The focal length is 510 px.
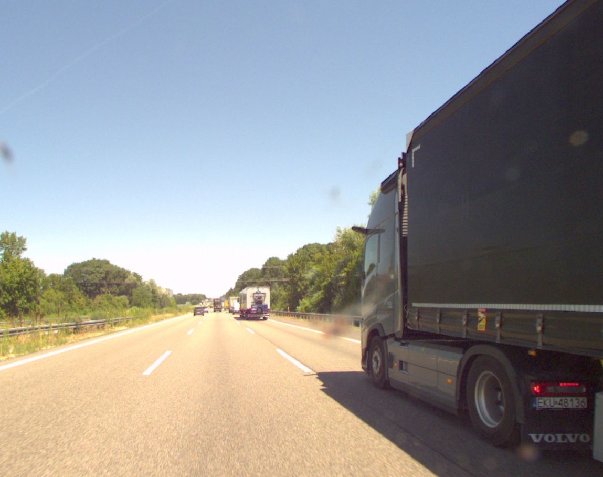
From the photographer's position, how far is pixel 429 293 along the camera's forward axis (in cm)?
728

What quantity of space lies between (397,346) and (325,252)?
169 ft

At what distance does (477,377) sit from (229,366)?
7.73 meters

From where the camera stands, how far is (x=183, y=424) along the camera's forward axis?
626 centimetres

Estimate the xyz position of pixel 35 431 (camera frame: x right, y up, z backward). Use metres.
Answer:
(-3.31, -2.36, -5.68)

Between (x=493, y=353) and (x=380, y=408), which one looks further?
(x=380, y=408)

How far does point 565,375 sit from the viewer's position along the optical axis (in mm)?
4639

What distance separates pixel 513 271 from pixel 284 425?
3.16 meters

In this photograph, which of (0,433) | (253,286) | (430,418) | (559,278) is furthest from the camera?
(253,286)

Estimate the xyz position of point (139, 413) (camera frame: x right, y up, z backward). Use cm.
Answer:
(-231, -247, -679)

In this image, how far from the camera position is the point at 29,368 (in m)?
12.0

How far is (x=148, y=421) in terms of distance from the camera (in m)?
6.37

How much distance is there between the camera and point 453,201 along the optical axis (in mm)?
6790

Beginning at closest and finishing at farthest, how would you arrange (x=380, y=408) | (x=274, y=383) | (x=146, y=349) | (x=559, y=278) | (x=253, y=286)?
1. (x=559, y=278)
2. (x=380, y=408)
3. (x=274, y=383)
4. (x=146, y=349)
5. (x=253, y=286)

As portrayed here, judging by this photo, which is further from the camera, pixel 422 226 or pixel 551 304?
pixel 422 226

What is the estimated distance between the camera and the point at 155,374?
1093 cm

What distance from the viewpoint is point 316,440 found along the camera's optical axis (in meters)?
5.62

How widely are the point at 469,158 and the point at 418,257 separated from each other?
1.90m

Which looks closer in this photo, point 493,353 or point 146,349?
point 493,353

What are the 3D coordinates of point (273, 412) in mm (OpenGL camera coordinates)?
(-416, -2453, -7069)

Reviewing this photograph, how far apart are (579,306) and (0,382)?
10.2 meters

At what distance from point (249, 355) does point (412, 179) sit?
28.9 ft

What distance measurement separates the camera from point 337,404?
7726mm
